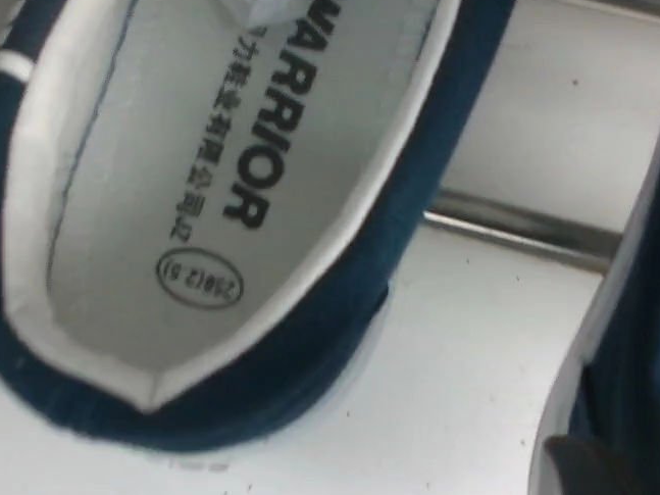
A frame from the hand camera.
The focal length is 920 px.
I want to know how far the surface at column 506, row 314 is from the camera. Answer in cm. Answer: about 27.0 cm
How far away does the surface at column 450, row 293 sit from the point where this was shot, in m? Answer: about 0.271 m
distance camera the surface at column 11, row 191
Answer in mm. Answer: about 125 mm
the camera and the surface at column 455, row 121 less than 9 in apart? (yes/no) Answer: yes
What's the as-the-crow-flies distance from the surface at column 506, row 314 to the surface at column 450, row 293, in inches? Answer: about 0.7 in
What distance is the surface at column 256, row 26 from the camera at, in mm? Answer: about 183 mm
